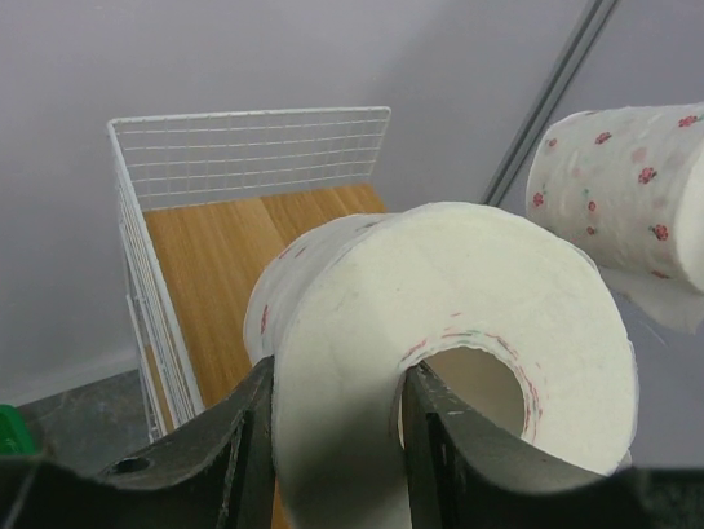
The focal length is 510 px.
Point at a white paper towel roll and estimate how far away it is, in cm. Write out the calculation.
Pixel: (375, 292)
Edges: (278, 473), (589, 264)
Size in the image = √((589 − 278)² + (473 − 264)²) = 375 px
Physical size ≈ 9.7 cm
Distance = focal length × physical size / size in the image = 510 × 9.7 / 375 = 13.2 cm
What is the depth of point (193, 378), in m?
0.199
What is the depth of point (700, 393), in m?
0.747
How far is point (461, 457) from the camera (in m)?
0.074
